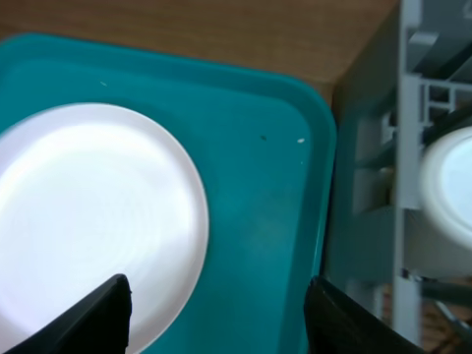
(1) What is the lateral distance, with direction, from the gripper tips to the plate at [73, 226]?
(A) right: 11.3 centimeters
(B) left: 11.3 centimeters
Solution: B
(2) What distance is the plate at [73, 226] from the camera at?
(A) 24.9 centimeters
(B) 13.8 centimeters
Solution: A
